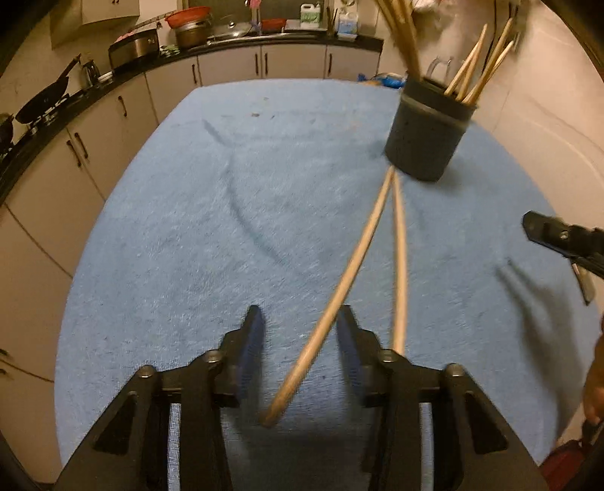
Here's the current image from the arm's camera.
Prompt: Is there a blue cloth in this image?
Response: Yes.

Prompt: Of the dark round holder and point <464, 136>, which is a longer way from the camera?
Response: Point <464, 136>.

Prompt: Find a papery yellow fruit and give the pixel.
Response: No papery yellow fruit in view.

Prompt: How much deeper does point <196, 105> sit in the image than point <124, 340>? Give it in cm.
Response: 21.4 centimeters.

